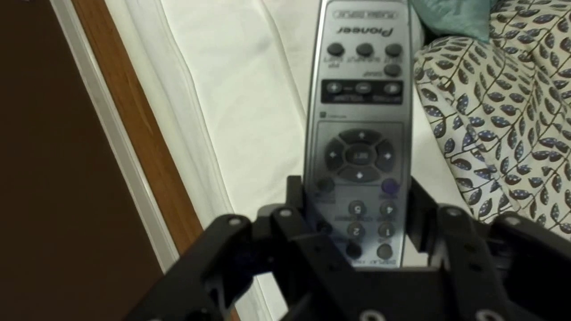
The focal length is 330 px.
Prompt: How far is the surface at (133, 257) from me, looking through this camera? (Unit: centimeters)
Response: 154.3 centimeters or so.

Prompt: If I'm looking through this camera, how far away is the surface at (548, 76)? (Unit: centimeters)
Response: Roughly 40.9 centimeters.

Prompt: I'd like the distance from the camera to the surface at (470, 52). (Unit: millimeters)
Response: Roughly 351 millimeters from the viewpoint.

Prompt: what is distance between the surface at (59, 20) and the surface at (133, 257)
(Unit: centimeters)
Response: Looks like 113.5 centimeters.

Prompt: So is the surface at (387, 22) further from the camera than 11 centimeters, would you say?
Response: yes

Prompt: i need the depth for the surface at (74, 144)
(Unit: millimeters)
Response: Approximately 1415 millimeters.

